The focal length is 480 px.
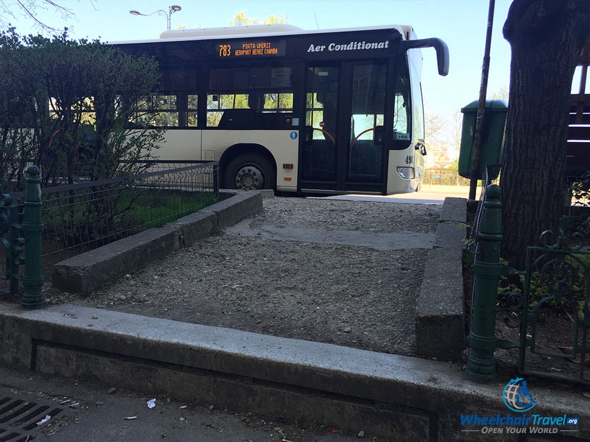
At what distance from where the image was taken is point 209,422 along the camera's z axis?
9.40 ft

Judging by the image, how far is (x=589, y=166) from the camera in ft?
21.8

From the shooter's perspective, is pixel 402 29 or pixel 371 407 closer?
pixel 371 407

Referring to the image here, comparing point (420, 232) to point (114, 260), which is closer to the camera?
point (114, 260)

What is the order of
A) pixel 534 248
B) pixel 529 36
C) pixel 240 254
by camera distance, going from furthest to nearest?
1. pixel 240 254
2. pixel 529 36
3. pixel 534 248

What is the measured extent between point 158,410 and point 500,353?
6.96 feet

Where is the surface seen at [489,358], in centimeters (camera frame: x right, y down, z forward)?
(108, 76, 263)

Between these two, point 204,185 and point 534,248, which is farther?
point 204,185

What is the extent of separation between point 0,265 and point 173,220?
189 cm

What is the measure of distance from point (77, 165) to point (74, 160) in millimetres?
57

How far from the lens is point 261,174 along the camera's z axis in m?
10.3

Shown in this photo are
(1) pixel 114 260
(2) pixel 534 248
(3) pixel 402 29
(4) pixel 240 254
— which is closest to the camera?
(2) pixel 534 248

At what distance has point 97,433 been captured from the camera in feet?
9.02

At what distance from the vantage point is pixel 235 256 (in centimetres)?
528

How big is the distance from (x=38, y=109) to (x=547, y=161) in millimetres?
4984

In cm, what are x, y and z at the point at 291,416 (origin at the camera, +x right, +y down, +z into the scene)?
(-2, 118, 288)

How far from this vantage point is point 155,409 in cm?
300

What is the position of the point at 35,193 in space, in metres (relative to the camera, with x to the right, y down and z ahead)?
(-1.97, -0.21, 3.63)

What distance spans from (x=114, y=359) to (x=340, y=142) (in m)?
7.25

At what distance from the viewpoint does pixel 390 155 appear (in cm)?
939

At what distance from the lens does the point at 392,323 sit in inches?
138

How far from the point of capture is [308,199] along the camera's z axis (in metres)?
8.93

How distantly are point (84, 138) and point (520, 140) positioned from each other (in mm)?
4259
